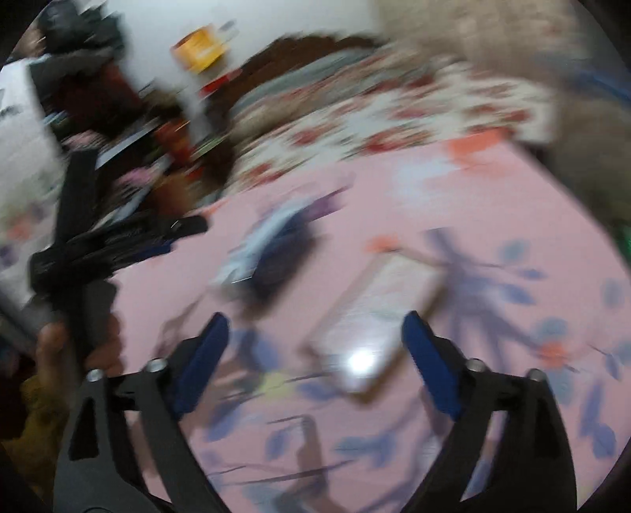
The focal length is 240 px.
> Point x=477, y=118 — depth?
21.0 in from the camera.
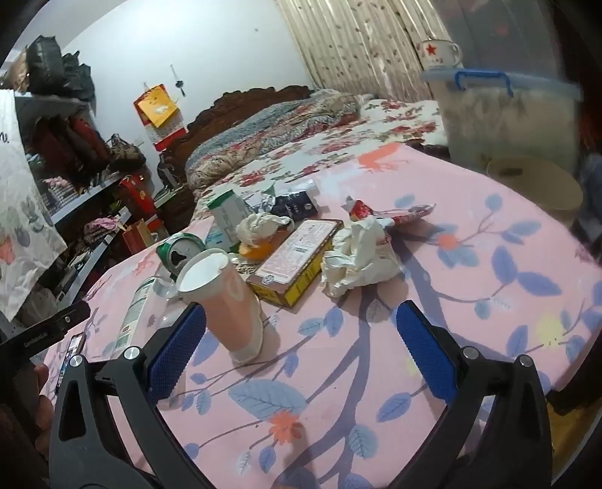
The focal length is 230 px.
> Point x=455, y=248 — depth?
7.7 in from the camera.
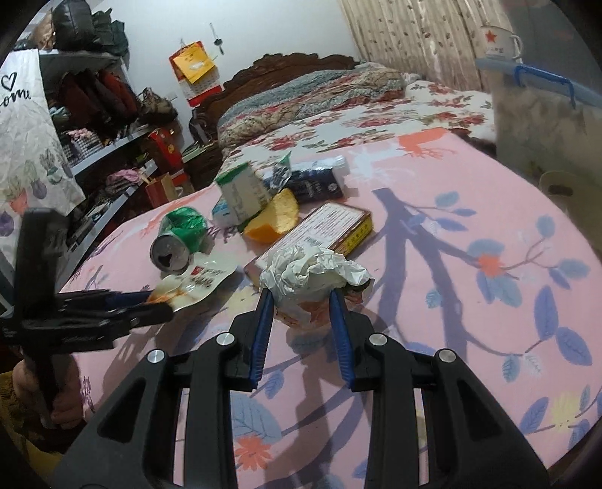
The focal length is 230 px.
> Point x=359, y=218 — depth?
8.4 in from the camera.
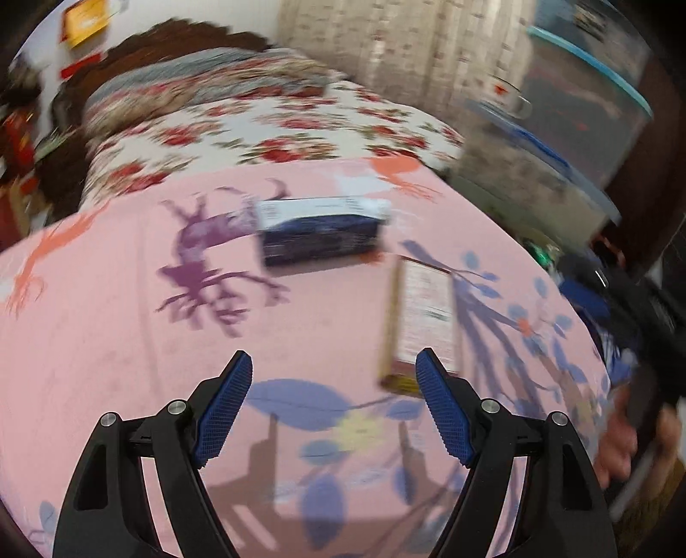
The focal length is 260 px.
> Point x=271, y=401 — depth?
6.3 in from the camera.
